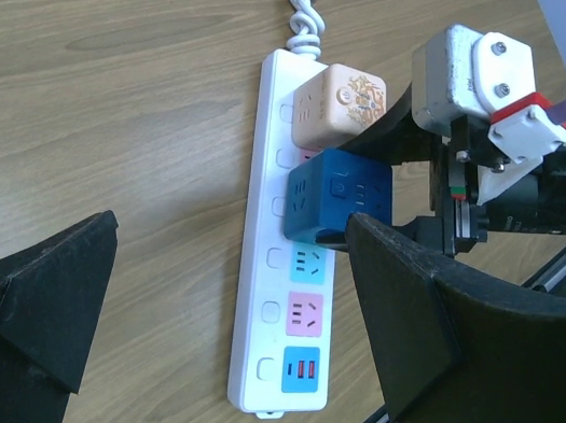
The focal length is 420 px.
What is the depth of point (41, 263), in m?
0.098
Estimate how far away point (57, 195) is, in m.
0.305
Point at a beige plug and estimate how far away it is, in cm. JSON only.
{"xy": [336, 103], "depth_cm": 31.8}
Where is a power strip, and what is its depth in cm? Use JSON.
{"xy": [281, 335], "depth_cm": 33.1}
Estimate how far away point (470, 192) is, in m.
0.207
